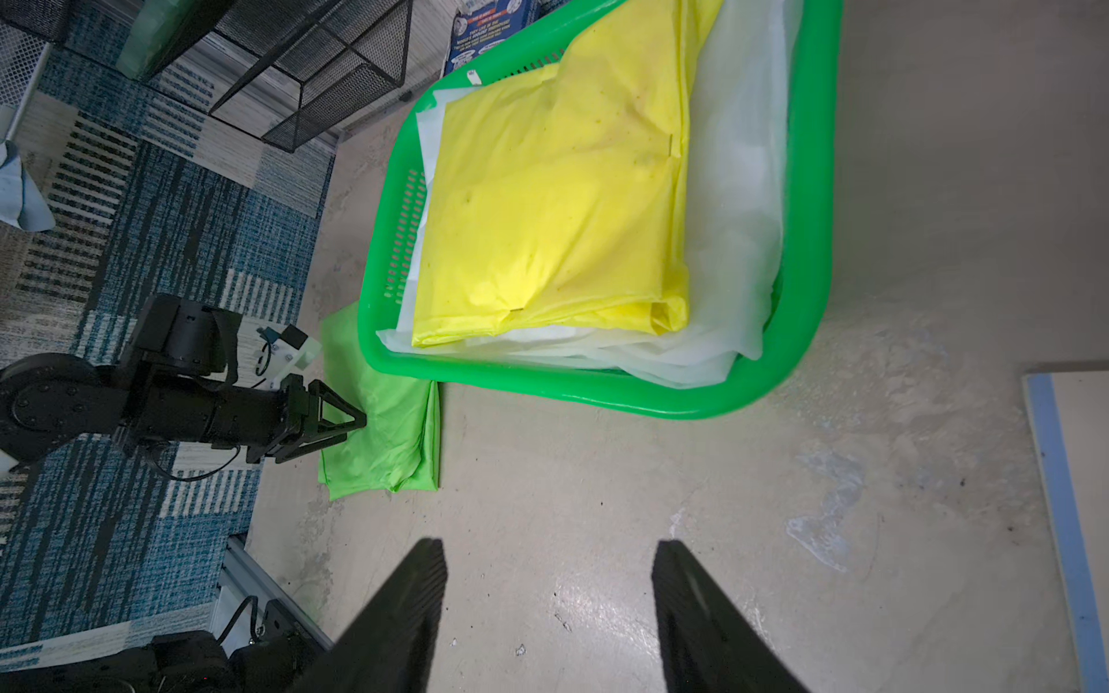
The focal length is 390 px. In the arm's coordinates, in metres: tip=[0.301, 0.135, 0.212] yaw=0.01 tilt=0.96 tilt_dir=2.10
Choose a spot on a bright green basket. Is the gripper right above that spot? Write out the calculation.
Bright green basket: pixel (606, 388)
Where the gripper would land: (727, 518)
Error right in the image ~ -0.032 m
Error up in the image ~ 0.064 m
Image right, in the arm's axes = (cos(yaw), sin(yaw)) = (cos(0.01), sin(0.01)) = (1.000, 0.010)
Image up, in the arm's axes = (-sin(yaw), cos(yaw)) = (-0.010, 1.000)
Move = error right * image right + error up * image up = -0.032 * (1.000, 0.010) + 0.064 * (-0.010, 1.000) = (-0.033, 0.064) m
Target = tip + move = (0.301, 0.135) + (-0.033, 0.064) = (0.268, 0.199) m
Length of the move = sqrt((-0.033)**2 + 0.064**2) = 0.072 m
Lined up (within 0.02 m)? 0.072 >= 0.02, so no
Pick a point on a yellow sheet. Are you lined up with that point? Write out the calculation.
Yellow sheet: pixel (556, 215)
Where the gripper would land: (727, 518)
Error right in the image ~ -0.052 m
Error up in the image ~ 0.163 m
Image right, in the arm's axes = (cos(yaw), sin(yaw)) = (cos(0.01), sin(0.01)) = (1.000, 0.010)
Image up, in the arm's axes = (-sin(yaw), cos(yaw)) = (-0.010, 1.000)
Move = error right * image right + error up * image up = -0.052 * (1.000, 0.010) + 0.163 * (-0.010, 1.000) = (-0.054, 0.162) m
Target = tip + move = (0.301, 0.135) + (-0.054, 0.162) = (0.247, 0.297) m
Length of the move = sqrt((-0.054)**2 + 0.162**2) = 0.171 m
Lined up (within 0.02 m)? 0.171 >= 0.02, so no
